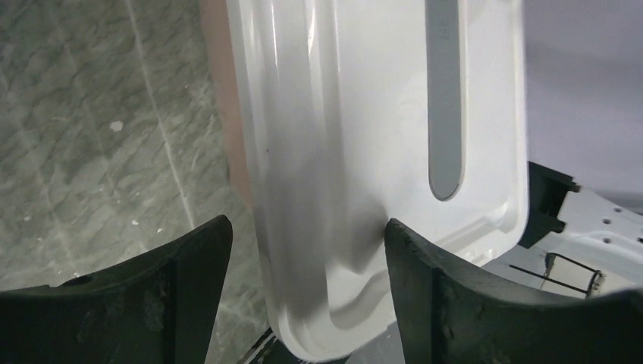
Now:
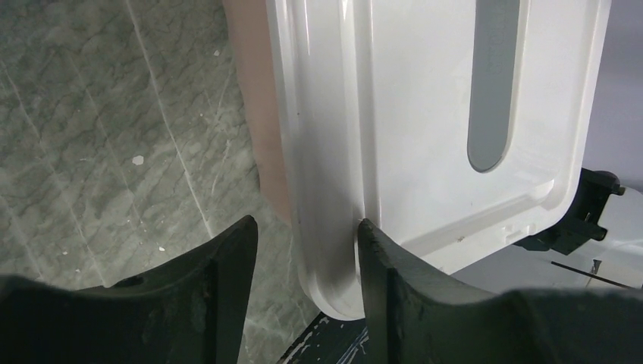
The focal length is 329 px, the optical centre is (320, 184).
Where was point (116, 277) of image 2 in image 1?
[82, 251]
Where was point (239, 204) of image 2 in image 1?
[219, 182]
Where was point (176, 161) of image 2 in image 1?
[156, 132]
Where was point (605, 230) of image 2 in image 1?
[564, 224]
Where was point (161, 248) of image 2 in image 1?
[134, 221]
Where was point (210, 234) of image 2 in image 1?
[187, 211]
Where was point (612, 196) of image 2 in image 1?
[569, 193]
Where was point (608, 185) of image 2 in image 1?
[565, 182]
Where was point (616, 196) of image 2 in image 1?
[572, 192]
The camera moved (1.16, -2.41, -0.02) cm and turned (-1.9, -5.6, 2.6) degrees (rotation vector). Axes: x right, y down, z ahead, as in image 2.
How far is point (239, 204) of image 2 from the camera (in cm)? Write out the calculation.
Match in image 1: (219, 182)
Lens distortion: small
Without the rotation = (219, 182) rotated by (1.9, 5.6, -2.6) degrees = (253, 175)
Shift in y = 175 - 204 = -29 px
Pixels from centre = 175 - 184 = -9 px
Depth = (focal length * move down - pixels from centre * move ahead) / shift = (329 * (-2.41) - (-9) * (-0.02)) / (-29) = (-792.89 - 0.18) / (-29) = -793.07 / (-29) = 27.3 cm
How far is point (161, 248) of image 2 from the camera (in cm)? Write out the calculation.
Match in image 1: (134, 221)
Lens distortion: small
Without the rotation = (134, 221) rotated by (1.9, 5.6, -2.6) degrees = (176, 216)
Shift in y = 216 - 248 = -32 px
Pixels from centre = 216 - 184 = 32 px
Depth = (focal length * move down - pixels from centre * move ahead) / shift = (329 * (-2.41) - 32 * (-0.02)) / (-32) = (-792.89 - (-0.64)) / (-32) = -792.25 / (-32) = 24.8 cm
